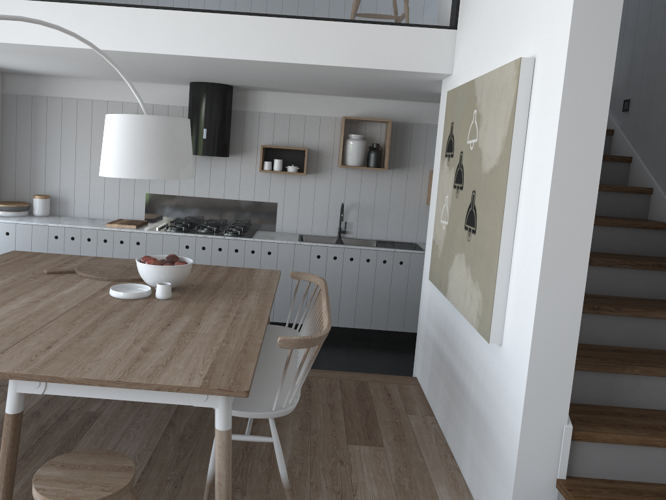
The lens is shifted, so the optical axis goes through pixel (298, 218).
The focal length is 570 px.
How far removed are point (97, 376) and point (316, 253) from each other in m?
3.44

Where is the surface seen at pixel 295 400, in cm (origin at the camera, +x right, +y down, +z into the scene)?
(-2, 81, 259)

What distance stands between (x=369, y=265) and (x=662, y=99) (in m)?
2.65

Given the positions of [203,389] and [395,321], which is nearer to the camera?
[203,389]

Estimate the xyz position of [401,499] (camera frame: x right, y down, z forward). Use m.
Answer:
(0.48, 1.30, 2.67)

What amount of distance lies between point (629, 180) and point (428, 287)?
147 centimetres

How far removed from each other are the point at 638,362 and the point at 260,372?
173 centimetres

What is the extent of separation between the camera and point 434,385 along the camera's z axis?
365 centimetres

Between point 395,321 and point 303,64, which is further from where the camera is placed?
point 395,321

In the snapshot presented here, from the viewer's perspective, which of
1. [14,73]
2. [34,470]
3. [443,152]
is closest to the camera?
[34,470]

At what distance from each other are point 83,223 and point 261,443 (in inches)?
128

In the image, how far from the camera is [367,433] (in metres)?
3.28

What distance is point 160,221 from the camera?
588 cm

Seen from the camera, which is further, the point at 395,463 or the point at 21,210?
the point at 21,210

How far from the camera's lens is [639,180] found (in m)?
3.64

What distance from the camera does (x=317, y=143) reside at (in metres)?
5.76

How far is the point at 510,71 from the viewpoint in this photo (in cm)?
249

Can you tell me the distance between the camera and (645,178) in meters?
3.57

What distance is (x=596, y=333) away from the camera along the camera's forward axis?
9.05ft

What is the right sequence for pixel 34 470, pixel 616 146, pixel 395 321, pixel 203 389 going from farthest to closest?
1. pixel 395 321
2. pixel 616 146
3. pixel 34 470
4. pixel 203 389

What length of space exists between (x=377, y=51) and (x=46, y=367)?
2788 millimetres

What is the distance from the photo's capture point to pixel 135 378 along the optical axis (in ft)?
6.50

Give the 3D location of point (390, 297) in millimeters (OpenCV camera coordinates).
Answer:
(845, 730, 5337)
